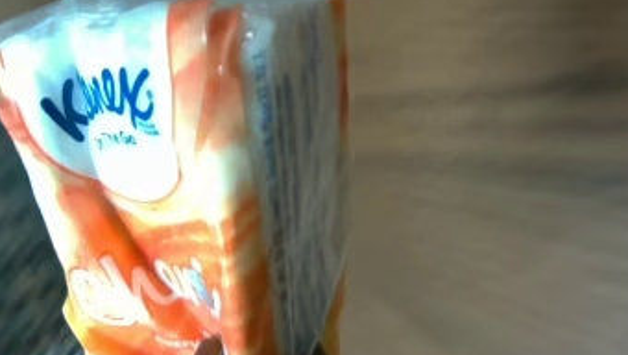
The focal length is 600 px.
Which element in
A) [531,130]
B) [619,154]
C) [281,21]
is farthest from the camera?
[531,130]

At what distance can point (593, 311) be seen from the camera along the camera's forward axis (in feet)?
0.600

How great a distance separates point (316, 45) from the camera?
7.6 centimetres

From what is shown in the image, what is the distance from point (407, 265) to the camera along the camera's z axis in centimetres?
25.9

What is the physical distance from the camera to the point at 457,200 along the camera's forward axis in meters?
0.220

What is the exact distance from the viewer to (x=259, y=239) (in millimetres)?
71

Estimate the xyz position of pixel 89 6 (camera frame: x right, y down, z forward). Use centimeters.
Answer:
(-2.9, -2.2, 7.5)

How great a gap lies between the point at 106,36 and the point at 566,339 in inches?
6.91

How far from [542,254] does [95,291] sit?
0.478ft

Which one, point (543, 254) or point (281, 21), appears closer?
point (281, 21)

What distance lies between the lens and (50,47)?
0.074 m

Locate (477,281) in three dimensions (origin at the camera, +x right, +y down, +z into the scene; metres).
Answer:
(0.058, 0.037, 0.224)

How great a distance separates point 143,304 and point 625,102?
12.7 centimetres

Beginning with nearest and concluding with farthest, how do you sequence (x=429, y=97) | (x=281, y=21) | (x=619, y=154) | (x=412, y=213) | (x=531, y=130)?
(x=281, y=21), (x=619, y=154), (x=531, y=130), (x=429, y=97), (x=412, y=213)

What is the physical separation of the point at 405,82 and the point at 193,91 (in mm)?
165

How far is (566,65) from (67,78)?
135mm

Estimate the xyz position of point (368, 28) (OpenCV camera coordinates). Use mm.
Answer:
(21, -58, 232)

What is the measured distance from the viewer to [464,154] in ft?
0.684

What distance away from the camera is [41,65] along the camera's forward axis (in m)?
0.076

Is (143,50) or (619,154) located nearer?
(143,50)

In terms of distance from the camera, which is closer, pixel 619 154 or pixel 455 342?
pixel 619 154

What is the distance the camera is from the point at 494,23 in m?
0.181

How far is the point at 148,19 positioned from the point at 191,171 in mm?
19
